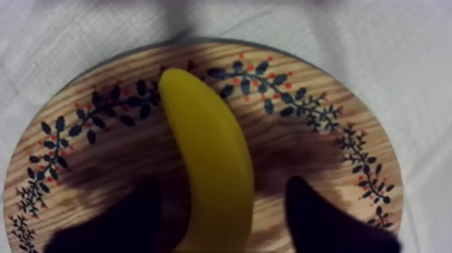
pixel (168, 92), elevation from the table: 0.027 m
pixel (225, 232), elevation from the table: 0.036 m
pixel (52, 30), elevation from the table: 0.000 m
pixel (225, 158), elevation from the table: 0.035 m
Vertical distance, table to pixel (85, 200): 0.000 m
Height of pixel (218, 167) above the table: 0.036 m
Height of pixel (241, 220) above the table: 0.036 m
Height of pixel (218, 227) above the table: 0.035 m
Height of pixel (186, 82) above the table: 0.027 m
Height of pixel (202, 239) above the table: 0.031 m
